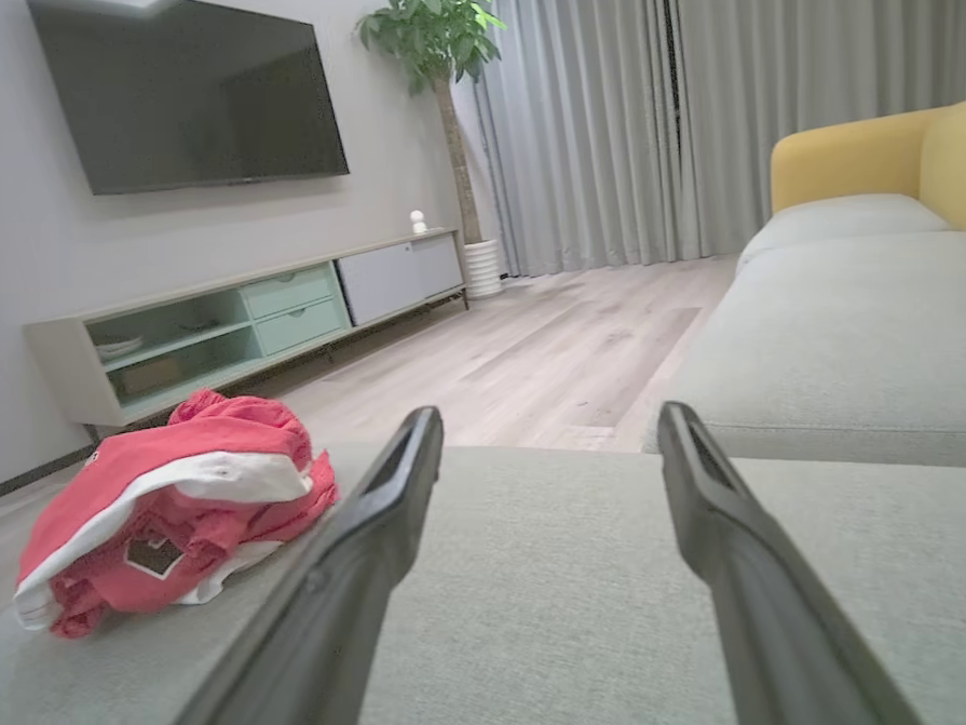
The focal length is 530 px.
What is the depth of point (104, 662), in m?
0.32
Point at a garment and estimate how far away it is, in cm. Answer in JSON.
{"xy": [176, 493], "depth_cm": 33.4}
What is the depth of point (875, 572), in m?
0.28
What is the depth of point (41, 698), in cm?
31.0
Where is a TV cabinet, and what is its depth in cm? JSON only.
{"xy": [250, 319], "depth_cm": 201.4}
